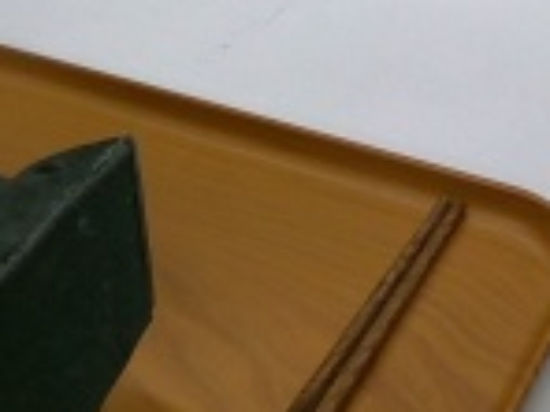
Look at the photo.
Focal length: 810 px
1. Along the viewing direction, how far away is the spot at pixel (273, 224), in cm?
Maybe 28.1 cm.
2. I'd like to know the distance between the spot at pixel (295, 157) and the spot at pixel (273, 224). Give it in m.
approx 0.036 m
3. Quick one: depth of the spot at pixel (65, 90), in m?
The spot at pixel (65, 90) sits about 0.376 m away.
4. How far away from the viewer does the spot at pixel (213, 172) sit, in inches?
12.2 in, roughly.
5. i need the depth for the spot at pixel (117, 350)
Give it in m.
I'd say 0.091 m.
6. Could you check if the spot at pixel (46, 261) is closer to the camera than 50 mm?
Nope
